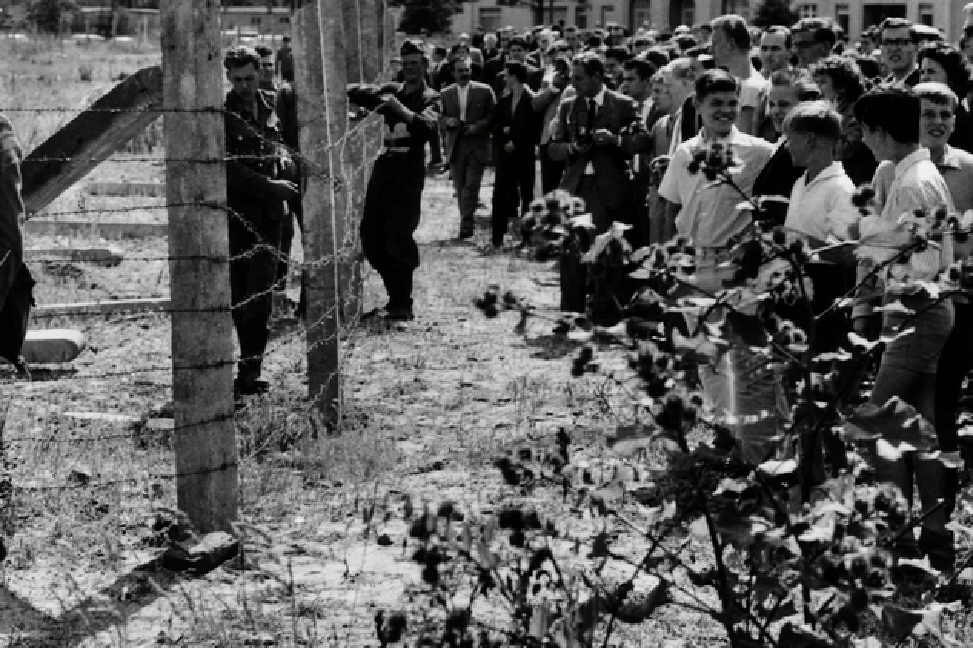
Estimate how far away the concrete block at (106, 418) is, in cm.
785.5
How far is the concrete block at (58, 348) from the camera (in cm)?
893.0
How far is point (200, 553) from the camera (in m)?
5.586
